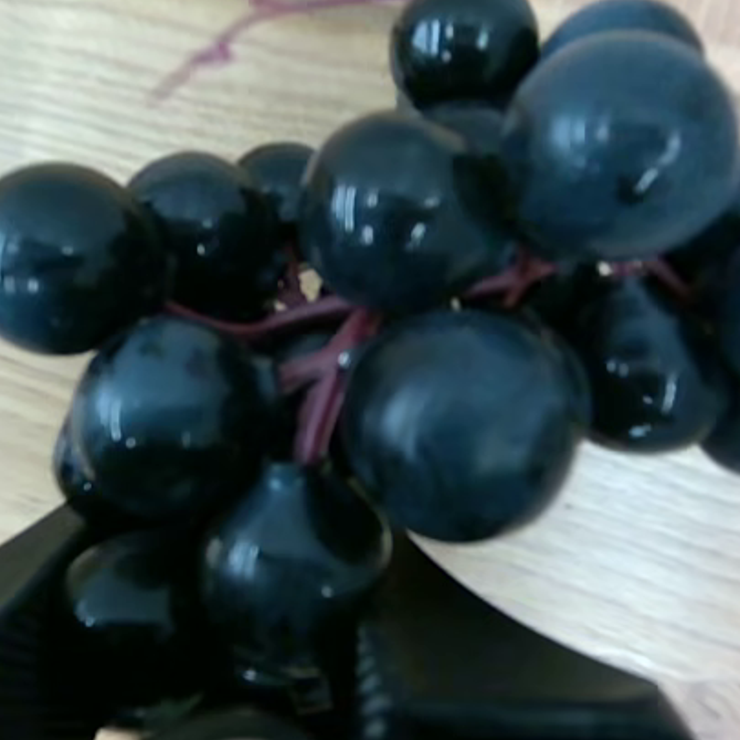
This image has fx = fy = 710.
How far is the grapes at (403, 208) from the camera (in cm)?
8.2
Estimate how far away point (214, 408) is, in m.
0.081
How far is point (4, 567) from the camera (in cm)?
8.4
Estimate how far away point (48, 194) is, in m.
0.081
